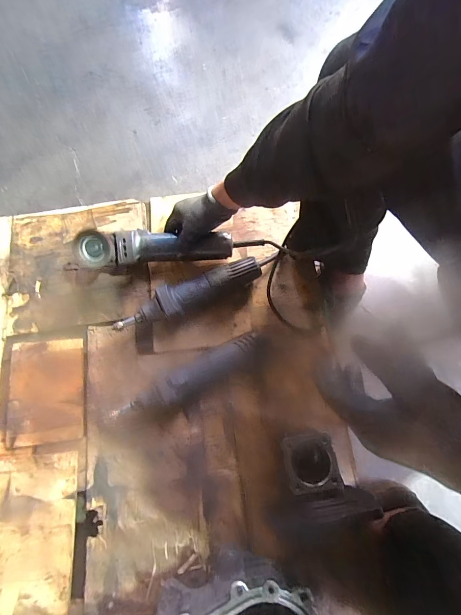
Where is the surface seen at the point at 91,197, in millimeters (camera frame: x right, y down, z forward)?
(-375, -296, 810)

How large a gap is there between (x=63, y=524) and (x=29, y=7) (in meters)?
1.62

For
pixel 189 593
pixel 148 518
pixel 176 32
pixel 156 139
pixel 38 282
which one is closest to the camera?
pixel 189 593

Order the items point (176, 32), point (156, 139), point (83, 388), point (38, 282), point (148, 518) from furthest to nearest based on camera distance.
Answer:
point (176, 32) > point (156, 139) > point (38, 282) > point (83, 388) > point (148, 518)

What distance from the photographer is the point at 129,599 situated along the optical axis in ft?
1.49

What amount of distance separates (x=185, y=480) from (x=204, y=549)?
0.10 meters

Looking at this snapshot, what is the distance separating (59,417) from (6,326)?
21.3 centimetres

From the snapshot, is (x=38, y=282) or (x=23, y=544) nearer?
(x=23, y=544)

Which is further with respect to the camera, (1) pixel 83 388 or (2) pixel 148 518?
(1) pixel 83 388

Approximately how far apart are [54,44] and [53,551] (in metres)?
1.37

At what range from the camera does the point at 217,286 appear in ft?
1.83

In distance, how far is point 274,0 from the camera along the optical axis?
1.04 m

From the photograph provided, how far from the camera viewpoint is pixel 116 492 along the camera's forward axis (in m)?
0.50

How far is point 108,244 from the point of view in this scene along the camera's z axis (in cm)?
54.5

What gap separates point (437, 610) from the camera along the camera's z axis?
35.0 cm

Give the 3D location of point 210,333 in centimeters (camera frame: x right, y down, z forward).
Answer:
(-3.8, 4.9, 57.9)

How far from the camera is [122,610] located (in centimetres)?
45.1

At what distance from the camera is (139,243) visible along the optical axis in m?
0.56

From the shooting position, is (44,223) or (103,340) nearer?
(103,340)

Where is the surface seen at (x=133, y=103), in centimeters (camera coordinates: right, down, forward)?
(-29.4, -62.2, 91.7)

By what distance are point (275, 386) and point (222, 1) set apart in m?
1.30

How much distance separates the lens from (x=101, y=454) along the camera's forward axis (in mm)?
525

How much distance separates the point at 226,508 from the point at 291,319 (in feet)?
1.11
